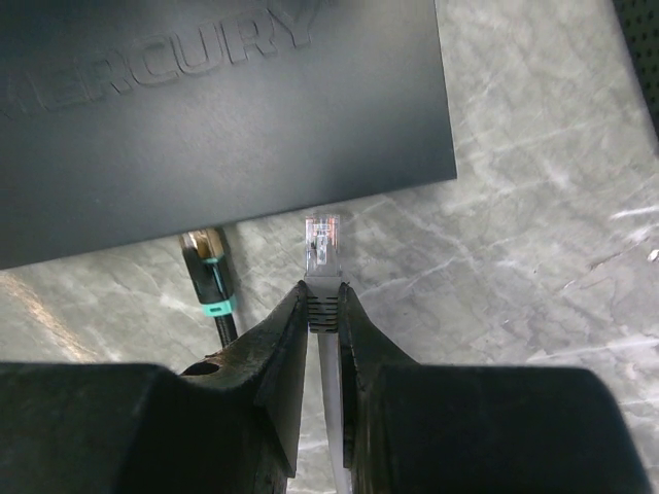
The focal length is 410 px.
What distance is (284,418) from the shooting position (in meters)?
0.09

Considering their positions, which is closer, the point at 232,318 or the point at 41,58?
the point at 41,58

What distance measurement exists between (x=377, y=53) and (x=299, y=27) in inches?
0.88

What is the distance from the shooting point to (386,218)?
0.15 meters

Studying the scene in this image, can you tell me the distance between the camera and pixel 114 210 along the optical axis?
12.9 cm

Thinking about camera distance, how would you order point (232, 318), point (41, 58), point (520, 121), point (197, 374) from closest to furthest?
point (197, 374)
point (41, 58)
point (520, 121)
point (232, 318)

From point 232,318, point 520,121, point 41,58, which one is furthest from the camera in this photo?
point 232,318

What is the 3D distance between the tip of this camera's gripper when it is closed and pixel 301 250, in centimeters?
1.9

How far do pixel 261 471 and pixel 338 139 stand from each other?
0.09 metres

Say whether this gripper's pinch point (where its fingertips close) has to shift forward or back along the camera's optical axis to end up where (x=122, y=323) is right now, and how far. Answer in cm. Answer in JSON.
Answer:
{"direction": "forward", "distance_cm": 2.0}

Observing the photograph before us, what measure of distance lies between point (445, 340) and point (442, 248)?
39mm

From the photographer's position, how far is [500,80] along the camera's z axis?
0.431 feet

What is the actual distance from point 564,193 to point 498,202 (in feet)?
0.07

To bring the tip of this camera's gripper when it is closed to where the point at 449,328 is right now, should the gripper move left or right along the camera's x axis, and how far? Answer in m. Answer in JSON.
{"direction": "right", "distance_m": 0.050}

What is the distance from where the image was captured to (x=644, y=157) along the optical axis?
0.14 meters

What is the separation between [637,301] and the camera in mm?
152

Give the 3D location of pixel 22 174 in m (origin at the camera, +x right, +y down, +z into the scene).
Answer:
(-0.099, -0.022, 0.126)

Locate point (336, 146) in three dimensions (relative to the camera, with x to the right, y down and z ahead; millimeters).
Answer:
(0, -29, 119)

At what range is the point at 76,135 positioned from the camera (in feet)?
0.40

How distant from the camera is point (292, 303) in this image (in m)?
0.12

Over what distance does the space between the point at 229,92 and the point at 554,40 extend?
10.2 cm

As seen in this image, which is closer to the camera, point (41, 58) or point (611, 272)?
point (41, 58)

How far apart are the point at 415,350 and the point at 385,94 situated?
0.331 ft

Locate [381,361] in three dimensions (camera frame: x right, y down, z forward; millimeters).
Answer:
(9, 23, 81)

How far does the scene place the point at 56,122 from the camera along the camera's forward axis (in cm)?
12.0

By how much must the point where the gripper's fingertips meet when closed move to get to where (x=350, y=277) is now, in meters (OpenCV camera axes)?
(0.010, -0.006, 0.007)

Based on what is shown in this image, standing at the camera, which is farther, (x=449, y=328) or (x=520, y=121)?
(x=449, y=328)
